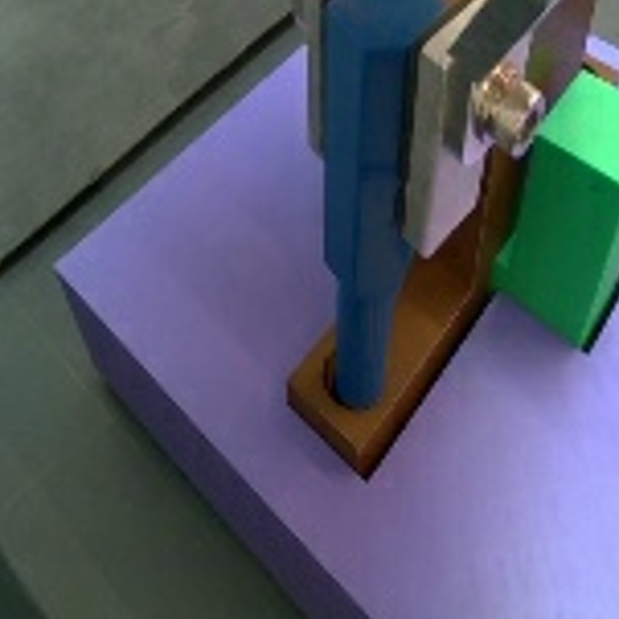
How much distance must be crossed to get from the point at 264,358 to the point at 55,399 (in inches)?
4.47

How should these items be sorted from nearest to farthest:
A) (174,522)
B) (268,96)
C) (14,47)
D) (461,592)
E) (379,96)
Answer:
(379,96)
(461,592)
(174,522)
(268,96)
(14,47)

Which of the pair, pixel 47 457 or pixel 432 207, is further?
pixel 47 457

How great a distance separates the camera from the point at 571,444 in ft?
0.638

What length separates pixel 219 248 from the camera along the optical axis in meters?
0.243

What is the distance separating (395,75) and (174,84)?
26.6 cm

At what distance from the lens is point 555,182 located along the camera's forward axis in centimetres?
18.7

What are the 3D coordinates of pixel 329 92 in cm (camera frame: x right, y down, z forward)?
(0.4, -3.3, 12.8)

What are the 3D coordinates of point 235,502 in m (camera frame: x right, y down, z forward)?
(-0.025, 0.049, 0.219)

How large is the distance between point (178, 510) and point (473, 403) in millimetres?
119

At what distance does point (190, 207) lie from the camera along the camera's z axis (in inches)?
10.03

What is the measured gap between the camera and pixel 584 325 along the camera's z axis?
204 mm

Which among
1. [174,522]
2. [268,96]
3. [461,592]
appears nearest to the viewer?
[461,592]

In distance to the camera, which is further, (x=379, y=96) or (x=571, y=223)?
(x=571, y=223)

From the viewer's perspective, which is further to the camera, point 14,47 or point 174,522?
point 14,47

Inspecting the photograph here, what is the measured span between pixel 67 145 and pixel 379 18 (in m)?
0.253

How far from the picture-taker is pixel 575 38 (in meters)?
0.191

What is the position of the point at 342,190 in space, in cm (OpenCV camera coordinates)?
(0.7, -1.9, 13.8)

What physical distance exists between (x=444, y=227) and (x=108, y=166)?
0.250 meters

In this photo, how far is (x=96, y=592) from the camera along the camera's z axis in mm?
238

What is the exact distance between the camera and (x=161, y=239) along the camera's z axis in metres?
0.247

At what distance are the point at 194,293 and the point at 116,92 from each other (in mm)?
150

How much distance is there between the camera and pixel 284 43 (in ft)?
1.311
